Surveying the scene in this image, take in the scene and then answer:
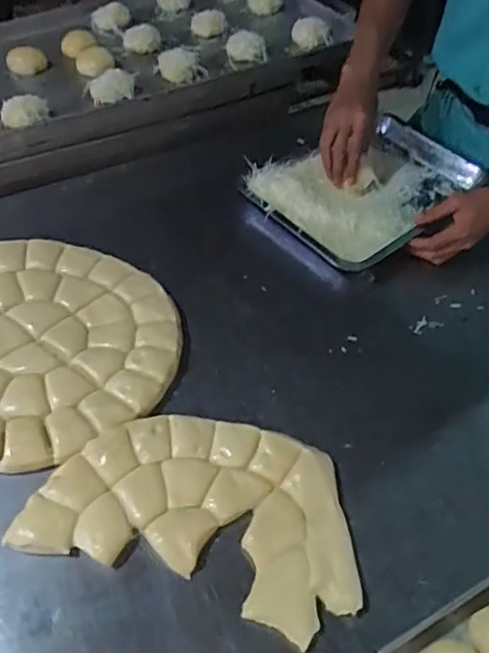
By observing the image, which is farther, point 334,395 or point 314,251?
point 314,251

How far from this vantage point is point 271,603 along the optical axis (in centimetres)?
51.8

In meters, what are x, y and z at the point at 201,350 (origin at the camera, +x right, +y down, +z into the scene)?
(-0.051, 0.030, 0.708)

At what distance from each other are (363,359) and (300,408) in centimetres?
10.9

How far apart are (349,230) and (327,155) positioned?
148 millimetres

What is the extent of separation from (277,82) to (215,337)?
0.532 metres

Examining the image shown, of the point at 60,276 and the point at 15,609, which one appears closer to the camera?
the point at 15,609

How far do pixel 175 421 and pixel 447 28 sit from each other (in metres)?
0.762

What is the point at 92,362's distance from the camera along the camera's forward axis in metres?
0.667

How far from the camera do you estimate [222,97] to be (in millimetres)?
984

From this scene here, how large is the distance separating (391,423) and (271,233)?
317 millimetres

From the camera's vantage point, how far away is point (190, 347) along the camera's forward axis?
706 millimetres

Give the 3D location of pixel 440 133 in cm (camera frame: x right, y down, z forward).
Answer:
(33.3, -32.6, 101.6)

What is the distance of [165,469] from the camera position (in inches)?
23.29

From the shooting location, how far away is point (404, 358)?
72.4 cm

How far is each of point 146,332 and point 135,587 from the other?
0.956ft

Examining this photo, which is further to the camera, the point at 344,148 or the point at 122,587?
the point at 344,148

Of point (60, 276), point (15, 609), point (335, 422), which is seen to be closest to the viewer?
point (15, 609)

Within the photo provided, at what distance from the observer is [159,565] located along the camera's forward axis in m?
0.537

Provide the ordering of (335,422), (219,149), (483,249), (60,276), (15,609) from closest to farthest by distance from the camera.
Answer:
(15,609) → (335,422) → (60,276) → (483,249) → (219,149)

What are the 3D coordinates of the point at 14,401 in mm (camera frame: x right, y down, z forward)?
(-243, 79, 626)

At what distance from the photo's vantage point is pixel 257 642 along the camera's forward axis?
500 mm

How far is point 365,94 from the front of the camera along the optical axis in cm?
88.7
